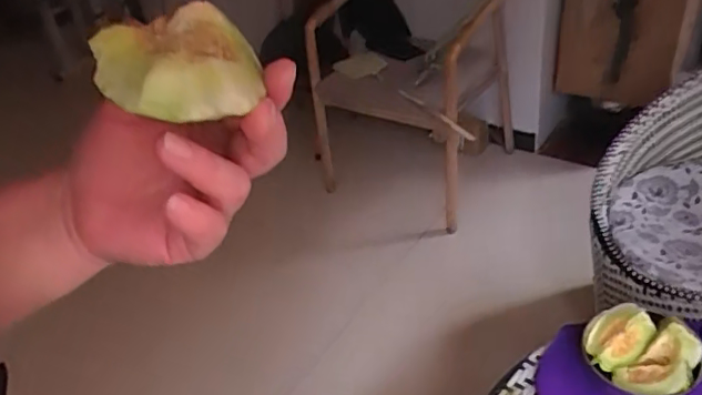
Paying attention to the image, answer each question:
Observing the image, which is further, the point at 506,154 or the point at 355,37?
the point at 506,154

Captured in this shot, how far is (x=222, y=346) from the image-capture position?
209.3cm

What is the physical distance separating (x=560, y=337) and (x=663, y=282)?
0.41 m

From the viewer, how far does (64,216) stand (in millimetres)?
328

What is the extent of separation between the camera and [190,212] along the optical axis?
275 mm

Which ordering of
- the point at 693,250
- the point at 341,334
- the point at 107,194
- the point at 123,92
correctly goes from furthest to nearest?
the point at 341,334 → the point at 693,250 → the point at 107,194 → the point at 123,92

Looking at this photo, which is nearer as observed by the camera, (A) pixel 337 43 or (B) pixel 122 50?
(B) pixel 122 50

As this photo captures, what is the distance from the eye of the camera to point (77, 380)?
2187 mm

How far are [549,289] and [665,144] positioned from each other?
0.53m

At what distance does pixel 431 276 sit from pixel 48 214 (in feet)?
5.40

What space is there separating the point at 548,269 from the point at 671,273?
0.57 metres

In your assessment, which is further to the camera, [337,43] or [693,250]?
[337,43]

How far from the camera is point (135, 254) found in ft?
1.05

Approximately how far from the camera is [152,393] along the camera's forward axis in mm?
2085

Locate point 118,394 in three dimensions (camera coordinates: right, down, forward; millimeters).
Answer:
(-778, 660, 2128)

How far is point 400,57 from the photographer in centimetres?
174.3

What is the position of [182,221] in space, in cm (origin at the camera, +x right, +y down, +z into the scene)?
(-7.3, 1.0, 27.5)

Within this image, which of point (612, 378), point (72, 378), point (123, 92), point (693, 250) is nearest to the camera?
point (123, 92)

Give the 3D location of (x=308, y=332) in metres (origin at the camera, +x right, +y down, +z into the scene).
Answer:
(-0.133, 0.428, 1.984)

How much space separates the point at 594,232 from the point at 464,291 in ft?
1.94

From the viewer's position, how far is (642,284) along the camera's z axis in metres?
1.22

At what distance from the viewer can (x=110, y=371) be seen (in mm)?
2210

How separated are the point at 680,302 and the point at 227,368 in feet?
4.59
